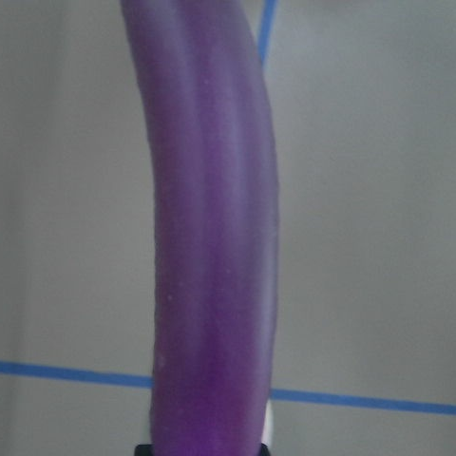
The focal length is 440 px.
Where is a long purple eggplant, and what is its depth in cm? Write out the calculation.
Pixel: (194, 51)
Edge pixels: (155, 230), (277, 221)
Size in pixels = sqrt((277 - 155)**2 + (230 - 221)**2) = 122 px
Actual size ~ 2.6 cm
Distance = focal length * actual size / size in pixels = 440 * 2.6 / 122 = 9.4 cm
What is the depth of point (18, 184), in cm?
32.9
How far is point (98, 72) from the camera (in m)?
0.332
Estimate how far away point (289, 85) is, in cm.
36.0
